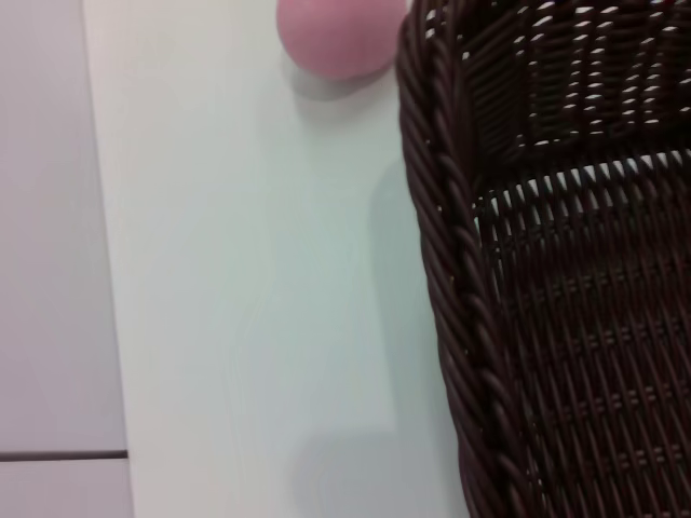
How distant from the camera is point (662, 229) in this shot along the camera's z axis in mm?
307

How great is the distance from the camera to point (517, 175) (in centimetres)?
32.4

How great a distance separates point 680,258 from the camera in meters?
0.30

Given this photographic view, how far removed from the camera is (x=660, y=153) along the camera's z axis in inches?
12.44

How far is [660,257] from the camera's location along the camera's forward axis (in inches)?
11.97

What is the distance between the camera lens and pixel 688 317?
0.973 ft
